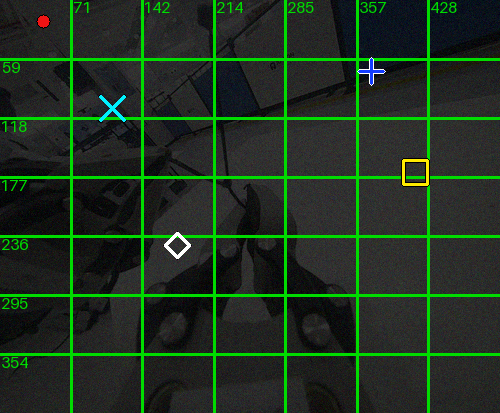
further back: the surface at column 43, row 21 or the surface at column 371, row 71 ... The surface at column 43, row 21
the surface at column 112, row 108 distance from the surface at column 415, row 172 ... 5.12 metres
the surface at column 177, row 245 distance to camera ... 0.38 metres
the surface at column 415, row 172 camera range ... 0.23 metres
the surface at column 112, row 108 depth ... 3.80 metres
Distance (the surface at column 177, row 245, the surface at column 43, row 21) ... 5.74 metres
